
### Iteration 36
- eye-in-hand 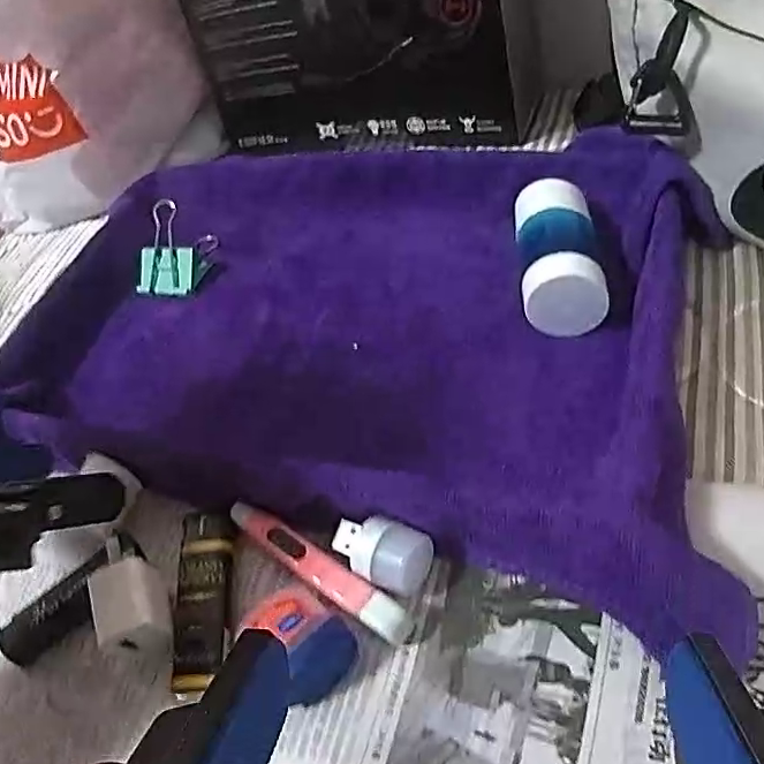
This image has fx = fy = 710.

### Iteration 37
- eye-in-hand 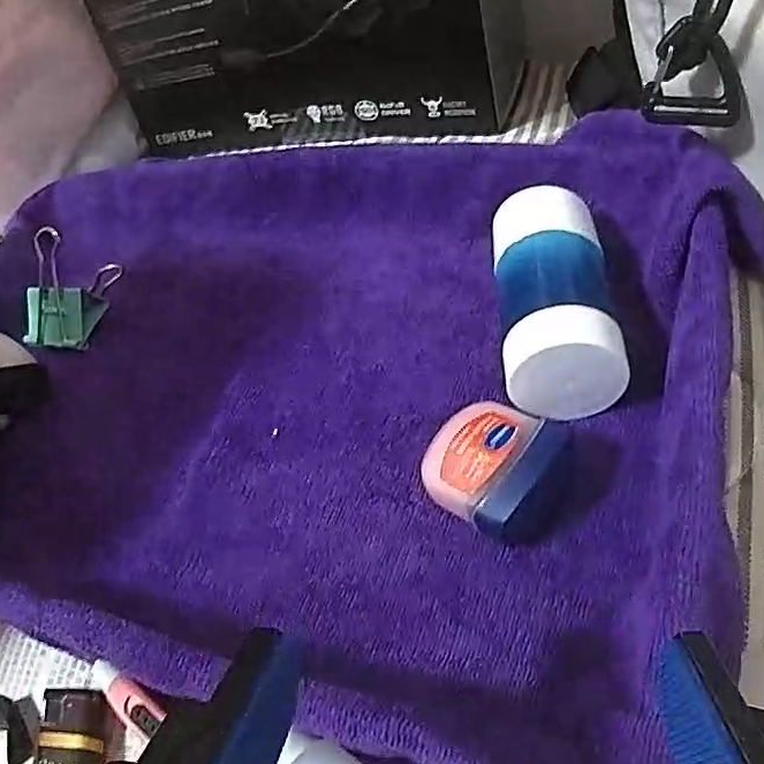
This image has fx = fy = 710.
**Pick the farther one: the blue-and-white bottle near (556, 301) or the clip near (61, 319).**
clip

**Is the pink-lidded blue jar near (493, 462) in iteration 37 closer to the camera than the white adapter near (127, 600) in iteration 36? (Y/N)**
Y

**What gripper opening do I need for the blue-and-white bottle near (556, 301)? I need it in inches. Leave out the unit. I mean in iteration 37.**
1.3

